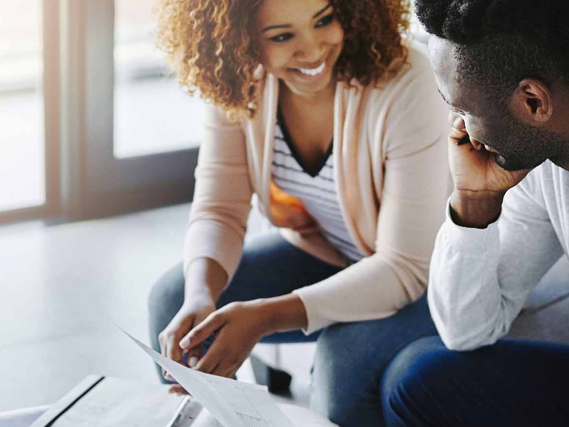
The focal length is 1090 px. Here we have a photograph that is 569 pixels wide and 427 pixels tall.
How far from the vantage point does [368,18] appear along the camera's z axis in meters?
1.56

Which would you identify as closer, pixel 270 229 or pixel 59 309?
pixel 270 229

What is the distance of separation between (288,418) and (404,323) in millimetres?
377

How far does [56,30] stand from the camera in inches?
114

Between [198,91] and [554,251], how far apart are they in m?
0.67

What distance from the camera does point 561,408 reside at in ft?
4.44

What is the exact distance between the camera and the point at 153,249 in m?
2.87

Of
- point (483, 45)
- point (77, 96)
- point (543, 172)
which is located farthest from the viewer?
point (77, 96)

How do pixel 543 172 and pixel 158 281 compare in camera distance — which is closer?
pixel 543 172

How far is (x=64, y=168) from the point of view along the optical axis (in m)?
3.03

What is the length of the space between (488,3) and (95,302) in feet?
5.54

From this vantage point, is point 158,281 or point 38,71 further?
point 38,71

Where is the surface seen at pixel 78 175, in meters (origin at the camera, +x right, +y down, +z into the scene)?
(-0.57, -0.11, 3.04)

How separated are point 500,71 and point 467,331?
45cm

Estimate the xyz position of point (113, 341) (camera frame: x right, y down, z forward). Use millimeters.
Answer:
(-372, 278, 2373)

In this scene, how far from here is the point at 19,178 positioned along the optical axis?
10.4ft

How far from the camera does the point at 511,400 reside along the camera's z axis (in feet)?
4.48

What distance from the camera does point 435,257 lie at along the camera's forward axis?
1.41 metres

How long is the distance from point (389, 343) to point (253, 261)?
364 mm

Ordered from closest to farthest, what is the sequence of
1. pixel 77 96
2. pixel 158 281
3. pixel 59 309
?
1. pixel 158 281
2. pixel 59 309
3. pixel 77 96

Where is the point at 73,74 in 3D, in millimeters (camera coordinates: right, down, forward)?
(-569, -376, 2931)

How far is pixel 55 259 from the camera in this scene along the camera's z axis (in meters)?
2.77

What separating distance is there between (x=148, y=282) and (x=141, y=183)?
0.54 meters
